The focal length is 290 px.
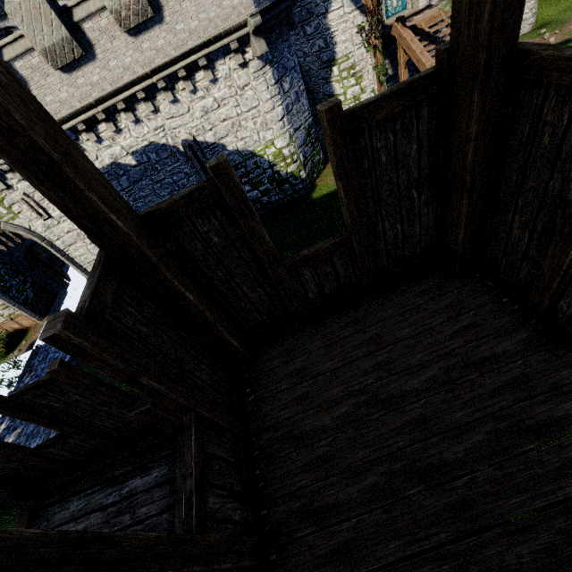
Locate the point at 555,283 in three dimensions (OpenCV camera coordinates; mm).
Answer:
(2225, -18, 2361)

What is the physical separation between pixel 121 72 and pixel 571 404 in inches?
633

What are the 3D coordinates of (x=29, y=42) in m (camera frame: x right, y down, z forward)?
(-9.06, -8.62, 10.12)

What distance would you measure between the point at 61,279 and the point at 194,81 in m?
16.8

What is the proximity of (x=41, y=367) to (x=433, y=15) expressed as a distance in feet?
89.1

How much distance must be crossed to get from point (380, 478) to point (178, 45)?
15.3 metres

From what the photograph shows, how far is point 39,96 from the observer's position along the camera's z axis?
37.6 feet

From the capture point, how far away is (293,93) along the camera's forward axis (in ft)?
48.9

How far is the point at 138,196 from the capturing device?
607 inches

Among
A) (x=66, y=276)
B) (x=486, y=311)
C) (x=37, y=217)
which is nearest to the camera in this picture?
(x=486, y=311)

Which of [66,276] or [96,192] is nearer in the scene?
[96,192]

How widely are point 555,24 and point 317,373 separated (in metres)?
29.6

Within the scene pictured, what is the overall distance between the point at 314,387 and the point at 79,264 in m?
19.0

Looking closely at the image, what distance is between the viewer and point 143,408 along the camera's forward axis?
12.7ft

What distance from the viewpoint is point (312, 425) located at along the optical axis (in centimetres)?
286

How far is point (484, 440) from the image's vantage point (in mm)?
2326

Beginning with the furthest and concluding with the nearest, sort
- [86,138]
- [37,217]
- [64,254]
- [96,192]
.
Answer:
1. [64,254]
2. [37,217]
3. [86,138]
4. [96,192]

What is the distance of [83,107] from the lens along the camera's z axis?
12.0 meters

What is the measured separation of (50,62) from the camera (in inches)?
419

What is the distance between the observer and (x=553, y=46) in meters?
1.72

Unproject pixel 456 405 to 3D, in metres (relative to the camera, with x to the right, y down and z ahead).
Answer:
(1.52, 1.06, 2.55)

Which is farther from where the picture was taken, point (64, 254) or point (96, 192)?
point (64, 254)

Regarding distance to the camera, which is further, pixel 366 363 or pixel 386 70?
pixel 386 70
